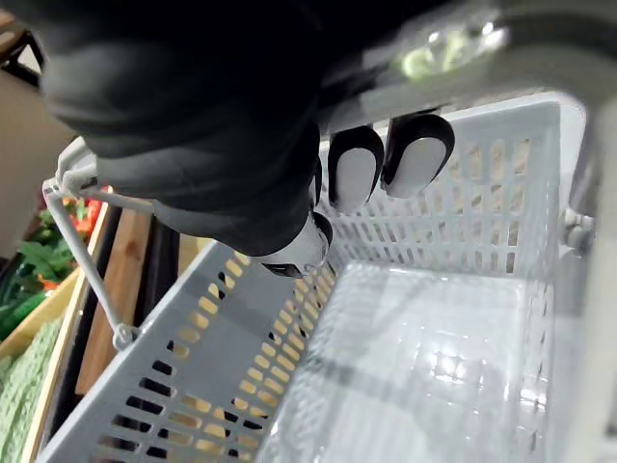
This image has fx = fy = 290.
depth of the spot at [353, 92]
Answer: The depth is 6.5 cm.
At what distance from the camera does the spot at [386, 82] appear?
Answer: Depth: 6.2 cm.
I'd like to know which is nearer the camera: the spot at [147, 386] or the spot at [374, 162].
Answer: The spot at [374, 162] is in front.
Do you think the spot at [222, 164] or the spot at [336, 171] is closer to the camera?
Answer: The spot at [222, 164] is closer.
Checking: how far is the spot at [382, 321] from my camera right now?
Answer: Maybe 32.5 cm.
